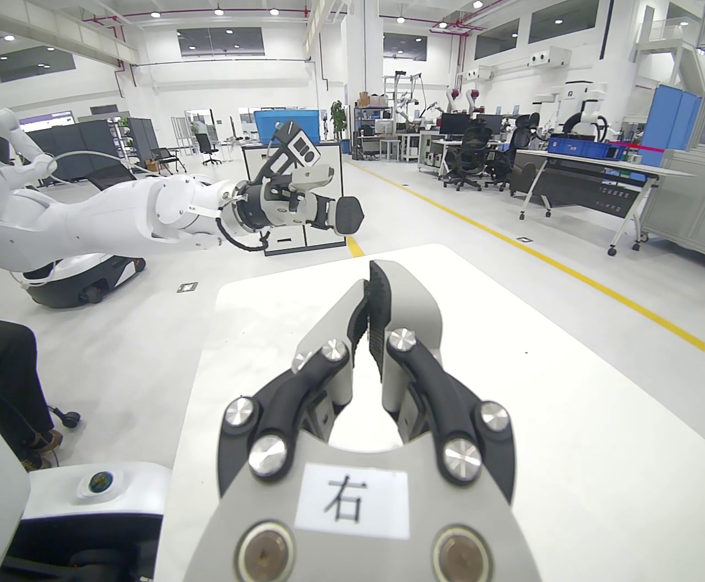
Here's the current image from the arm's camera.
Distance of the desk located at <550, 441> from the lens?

Its depth is about 28.6 centimeters.

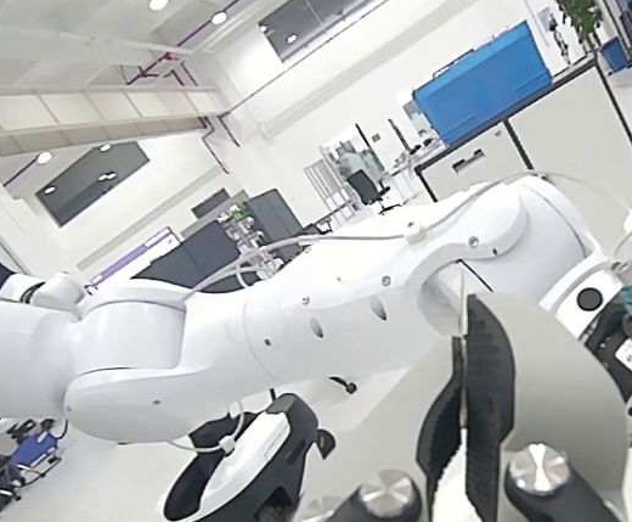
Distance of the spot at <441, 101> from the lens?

Its depth is about 217.1 centimeters.

